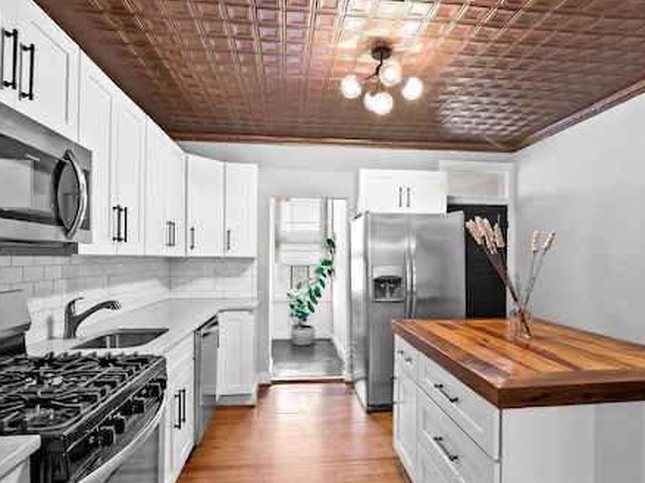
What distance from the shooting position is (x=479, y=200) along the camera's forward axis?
193 inches

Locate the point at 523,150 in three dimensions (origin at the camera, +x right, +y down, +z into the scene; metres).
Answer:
(2.25, -1.01, 4.87)

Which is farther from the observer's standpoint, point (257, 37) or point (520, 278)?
point (520, 278)

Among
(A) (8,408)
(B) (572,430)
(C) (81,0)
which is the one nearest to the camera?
(A) (8,408)

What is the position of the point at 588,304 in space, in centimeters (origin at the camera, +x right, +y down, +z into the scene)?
(230, 55, 370)

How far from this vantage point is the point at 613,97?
349cm

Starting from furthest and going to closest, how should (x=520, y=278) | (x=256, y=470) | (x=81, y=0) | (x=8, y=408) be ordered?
(x=520, y=278)
(x=256, y=470)
(x=81, y=0)
(x=8, y=408)

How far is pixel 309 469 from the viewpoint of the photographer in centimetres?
274

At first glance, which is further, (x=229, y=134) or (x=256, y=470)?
(x=229, y=134)

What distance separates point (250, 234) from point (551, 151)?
10.2 ft

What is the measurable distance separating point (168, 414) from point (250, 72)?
7.50 ft

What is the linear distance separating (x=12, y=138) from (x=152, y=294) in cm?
270

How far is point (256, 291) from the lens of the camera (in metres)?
4.55

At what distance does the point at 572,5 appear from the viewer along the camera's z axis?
7.43 ft

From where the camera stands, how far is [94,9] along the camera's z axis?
7.82ft

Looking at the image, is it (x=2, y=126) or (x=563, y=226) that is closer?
(x=2, y=126)

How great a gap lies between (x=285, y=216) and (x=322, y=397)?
3.09 metres

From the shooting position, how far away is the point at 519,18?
2390mm

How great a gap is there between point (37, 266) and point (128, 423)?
1.24 metres

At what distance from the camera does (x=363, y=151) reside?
4.84 meters

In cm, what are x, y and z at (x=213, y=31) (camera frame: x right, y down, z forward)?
(-62, -121, 260)

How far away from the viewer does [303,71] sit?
3093 millimetres

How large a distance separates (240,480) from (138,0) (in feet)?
8.92
